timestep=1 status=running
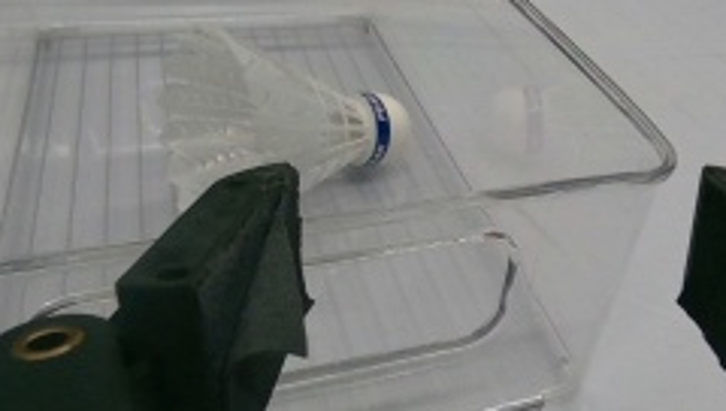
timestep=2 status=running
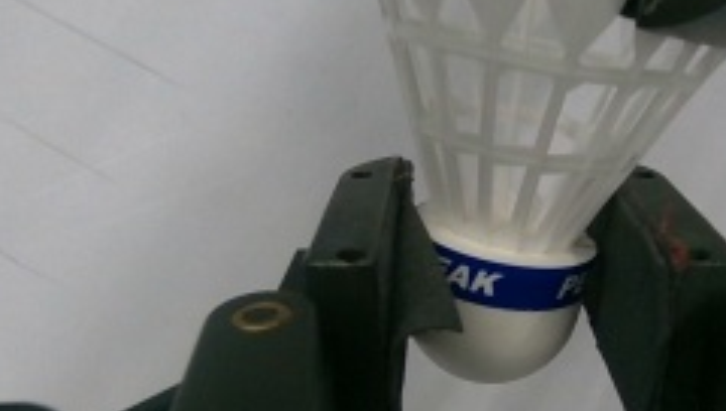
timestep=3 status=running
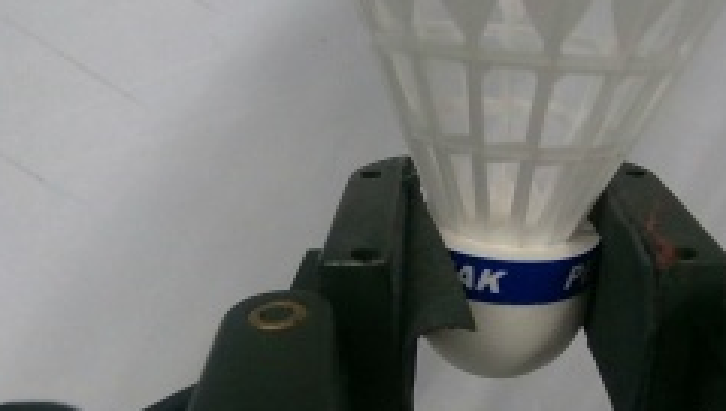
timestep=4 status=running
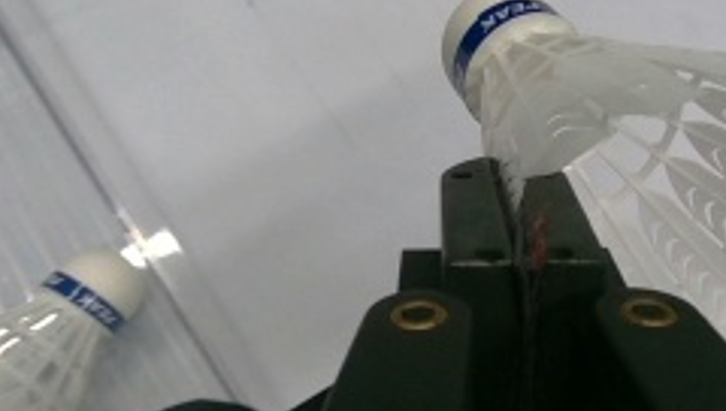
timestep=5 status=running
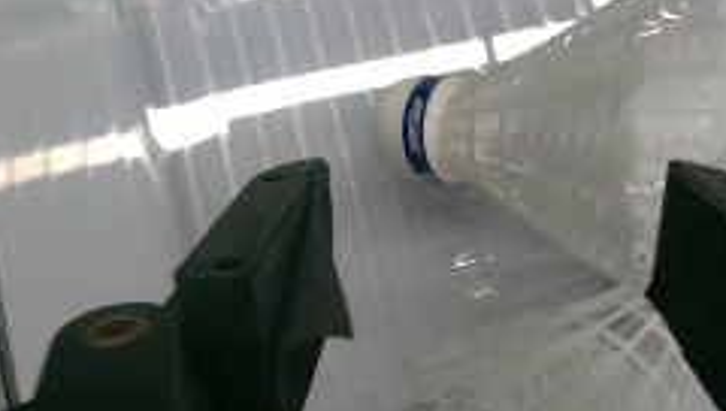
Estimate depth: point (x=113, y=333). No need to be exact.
8 centimeters
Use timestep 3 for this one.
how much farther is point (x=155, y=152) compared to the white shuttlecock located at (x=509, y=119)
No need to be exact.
10 centimeters
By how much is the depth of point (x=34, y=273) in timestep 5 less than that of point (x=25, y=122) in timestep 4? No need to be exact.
7 centimeters
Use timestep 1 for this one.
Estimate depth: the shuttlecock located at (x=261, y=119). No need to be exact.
21 centimeters
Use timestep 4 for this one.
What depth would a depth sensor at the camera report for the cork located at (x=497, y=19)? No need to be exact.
12 centimeters
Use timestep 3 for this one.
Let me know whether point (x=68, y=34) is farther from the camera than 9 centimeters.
yep
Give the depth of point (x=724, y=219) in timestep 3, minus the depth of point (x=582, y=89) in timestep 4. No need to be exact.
5 centimeters
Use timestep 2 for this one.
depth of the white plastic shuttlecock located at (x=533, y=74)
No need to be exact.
6 centimeters
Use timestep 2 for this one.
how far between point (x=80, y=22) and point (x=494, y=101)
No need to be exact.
16 centimeters
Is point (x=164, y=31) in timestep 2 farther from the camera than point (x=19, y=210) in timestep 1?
nope
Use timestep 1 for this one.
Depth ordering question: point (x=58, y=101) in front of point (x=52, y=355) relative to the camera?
nope
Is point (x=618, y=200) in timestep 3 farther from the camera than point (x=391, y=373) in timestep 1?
nope
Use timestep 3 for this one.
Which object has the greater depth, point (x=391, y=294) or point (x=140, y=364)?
point (x=140, y=364)
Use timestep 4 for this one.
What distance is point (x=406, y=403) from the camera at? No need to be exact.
6 centimeters
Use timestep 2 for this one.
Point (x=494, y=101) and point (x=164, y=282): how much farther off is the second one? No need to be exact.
11 centimeters
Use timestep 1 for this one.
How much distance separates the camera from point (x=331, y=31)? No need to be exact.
35 centimeters
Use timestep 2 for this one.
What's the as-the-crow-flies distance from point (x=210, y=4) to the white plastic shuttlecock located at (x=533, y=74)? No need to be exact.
15 centimeters
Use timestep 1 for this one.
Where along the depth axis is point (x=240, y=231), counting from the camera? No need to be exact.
9 centimeters
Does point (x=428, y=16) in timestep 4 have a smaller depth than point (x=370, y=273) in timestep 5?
nope
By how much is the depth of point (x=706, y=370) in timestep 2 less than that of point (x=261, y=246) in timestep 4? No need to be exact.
17 centimeters
